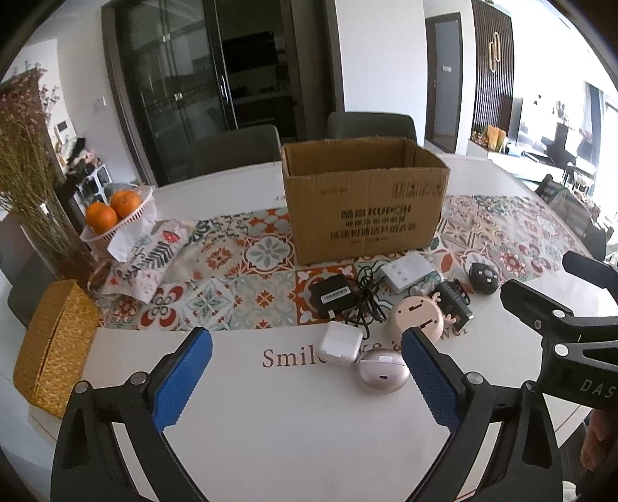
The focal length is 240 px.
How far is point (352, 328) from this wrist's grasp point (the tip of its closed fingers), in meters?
0.146

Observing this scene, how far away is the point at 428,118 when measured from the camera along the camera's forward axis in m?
2.895

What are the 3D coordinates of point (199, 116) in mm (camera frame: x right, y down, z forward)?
(-753, -1032, 1315)

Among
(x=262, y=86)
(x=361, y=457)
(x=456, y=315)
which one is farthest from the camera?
(x=262, y=86)

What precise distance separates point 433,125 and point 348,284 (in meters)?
4.012

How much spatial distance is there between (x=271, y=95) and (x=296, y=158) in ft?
10.331

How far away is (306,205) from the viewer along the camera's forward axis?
0.292 m

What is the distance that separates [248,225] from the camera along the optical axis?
1.572 feet

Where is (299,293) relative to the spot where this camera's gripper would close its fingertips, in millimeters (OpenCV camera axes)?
(-10, 10, 212)

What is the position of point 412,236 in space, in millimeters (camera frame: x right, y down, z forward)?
(168, -42, 350)

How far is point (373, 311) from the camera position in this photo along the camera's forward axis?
28.6 centimetres

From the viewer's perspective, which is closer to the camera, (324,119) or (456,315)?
(456,315)

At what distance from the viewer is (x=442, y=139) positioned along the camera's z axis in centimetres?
291.9

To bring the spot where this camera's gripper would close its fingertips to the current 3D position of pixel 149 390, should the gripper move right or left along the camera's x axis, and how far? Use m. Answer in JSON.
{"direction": "left", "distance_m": 0.053}

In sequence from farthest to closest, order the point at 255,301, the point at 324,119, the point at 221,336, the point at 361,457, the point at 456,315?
the point at 324,119 → the point at 255,301 → the point at 221,336 → the point at 456,315 → the point at 361,457

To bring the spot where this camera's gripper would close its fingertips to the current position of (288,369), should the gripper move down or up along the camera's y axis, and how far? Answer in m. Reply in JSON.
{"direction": "down", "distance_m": 0.093}

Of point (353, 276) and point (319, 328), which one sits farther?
point (353, 276)

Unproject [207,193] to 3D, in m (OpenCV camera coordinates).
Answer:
(-0.283, -0.199, 0.621)

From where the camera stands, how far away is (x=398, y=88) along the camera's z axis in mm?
1157

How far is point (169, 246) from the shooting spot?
0.399 meters

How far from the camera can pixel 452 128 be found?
2.620m

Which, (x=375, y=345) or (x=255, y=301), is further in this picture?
(x=255, y=301)

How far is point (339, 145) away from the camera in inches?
14.40

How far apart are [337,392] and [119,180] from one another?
6.972ft

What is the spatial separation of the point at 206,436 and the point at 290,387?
123 millimetres

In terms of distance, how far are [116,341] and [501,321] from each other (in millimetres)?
622

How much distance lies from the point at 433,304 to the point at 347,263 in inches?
6.06
